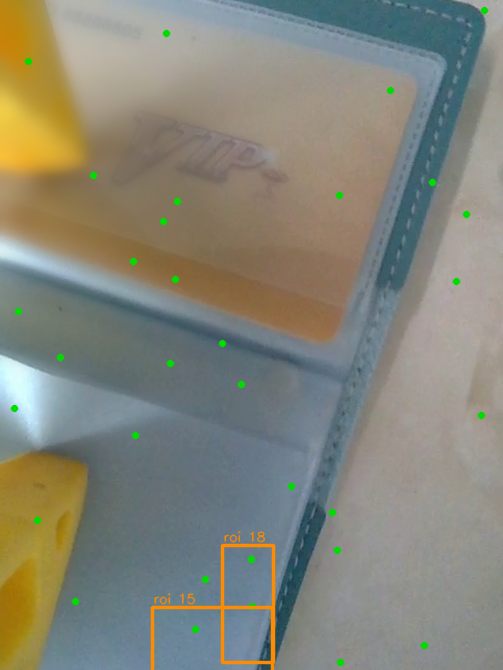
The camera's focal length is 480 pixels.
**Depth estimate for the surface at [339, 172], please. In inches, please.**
Approximately 3.5 inches.

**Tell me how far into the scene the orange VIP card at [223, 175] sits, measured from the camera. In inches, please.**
The camera is 3.5 inches from the orange VIP card at [223, 175].

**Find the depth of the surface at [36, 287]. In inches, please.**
The camera is 3.5 inches from the surface at [36, 287].

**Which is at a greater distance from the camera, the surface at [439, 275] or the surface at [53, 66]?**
My answer is the surface at [439, 275].

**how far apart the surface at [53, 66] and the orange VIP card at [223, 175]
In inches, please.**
approx 1.3 inches

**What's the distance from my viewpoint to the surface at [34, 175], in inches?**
It's roughly 3.6 inches from the lens.

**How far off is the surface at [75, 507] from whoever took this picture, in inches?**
Somewhere near 3.3 inches.

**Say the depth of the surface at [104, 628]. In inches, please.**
Somewhere near 3.3 inches.

